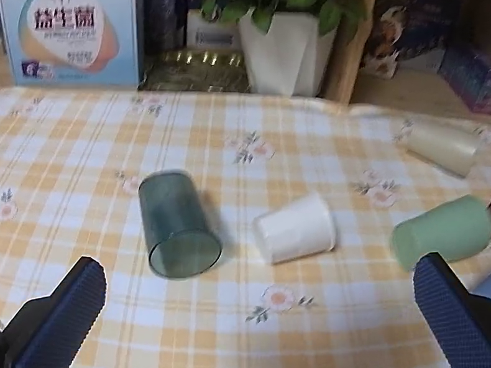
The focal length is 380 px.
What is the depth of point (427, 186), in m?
0.506
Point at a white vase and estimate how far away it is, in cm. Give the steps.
Pixel: (288, 52)
Edge pixels: (243, 55), (329, 55)
Size in the image = 329 − 243 = 86 px
Physical size ≈ 13.8 cm
Depth = focal length × physical size / size in the image = 380 × 13.8 / 86 = 61.0 cm
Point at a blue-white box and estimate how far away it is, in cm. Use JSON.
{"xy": [74, 21], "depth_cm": 58.8}
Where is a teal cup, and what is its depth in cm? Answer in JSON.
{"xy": [178, 226], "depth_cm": 32.1}
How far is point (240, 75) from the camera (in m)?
0.746
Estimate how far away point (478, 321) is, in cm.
7.3
